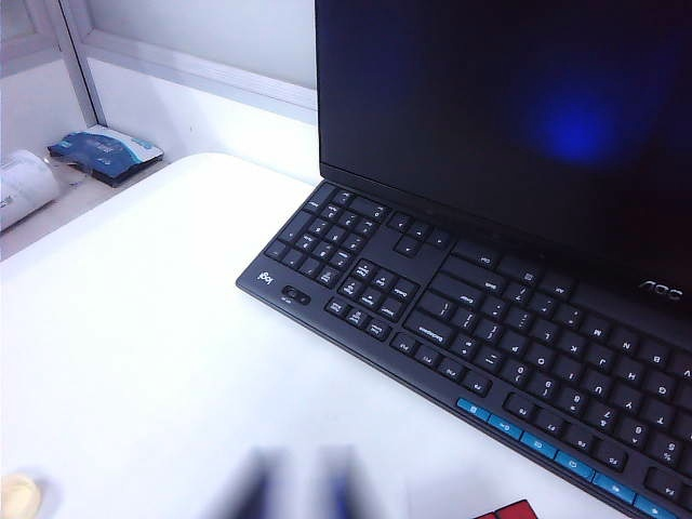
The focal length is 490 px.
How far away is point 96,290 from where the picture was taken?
0.43 m

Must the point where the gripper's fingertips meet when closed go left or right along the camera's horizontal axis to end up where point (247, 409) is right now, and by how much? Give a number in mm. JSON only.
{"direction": "left", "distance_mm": 66}

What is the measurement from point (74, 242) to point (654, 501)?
513 mm

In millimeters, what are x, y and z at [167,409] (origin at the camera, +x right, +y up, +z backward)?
(-130, -107, -348)

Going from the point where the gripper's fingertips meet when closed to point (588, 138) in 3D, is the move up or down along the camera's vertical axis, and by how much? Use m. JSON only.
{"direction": "up", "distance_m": 0.109}

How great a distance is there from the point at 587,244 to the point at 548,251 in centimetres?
3.0

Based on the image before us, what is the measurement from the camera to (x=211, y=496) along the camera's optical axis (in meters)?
0.30

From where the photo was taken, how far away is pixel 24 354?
0.38m

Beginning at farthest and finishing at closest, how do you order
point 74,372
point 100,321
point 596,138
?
point 100,321, point 74,372, point 596,138

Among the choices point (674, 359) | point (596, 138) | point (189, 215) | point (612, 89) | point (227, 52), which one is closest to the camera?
point (612, 89)

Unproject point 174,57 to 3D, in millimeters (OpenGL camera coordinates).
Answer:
(-214, 241, -595)

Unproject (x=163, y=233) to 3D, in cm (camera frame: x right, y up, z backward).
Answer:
(-18.9, 2.5, -49.5)

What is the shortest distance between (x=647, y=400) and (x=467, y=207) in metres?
0.17

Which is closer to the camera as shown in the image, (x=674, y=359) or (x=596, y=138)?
(x=596, y=138)

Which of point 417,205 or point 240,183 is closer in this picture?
point 417,205

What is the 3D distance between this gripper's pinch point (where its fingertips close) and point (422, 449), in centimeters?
25.8

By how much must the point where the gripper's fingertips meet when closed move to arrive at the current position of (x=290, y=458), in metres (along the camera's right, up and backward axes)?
(-0.032, -0.095, -0.228)

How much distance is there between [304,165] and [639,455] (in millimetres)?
420

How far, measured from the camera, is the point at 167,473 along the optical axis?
31.5 centimetres

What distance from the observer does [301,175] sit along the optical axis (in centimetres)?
58.0

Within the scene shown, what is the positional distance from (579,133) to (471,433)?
0.21 m

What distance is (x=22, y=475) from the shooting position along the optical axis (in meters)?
0.30

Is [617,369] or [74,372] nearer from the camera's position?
[617,369]

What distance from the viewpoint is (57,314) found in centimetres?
41.1

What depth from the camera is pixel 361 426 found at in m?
0.34

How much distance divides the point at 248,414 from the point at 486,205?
228 mm

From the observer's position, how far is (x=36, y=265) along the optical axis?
0.46 m
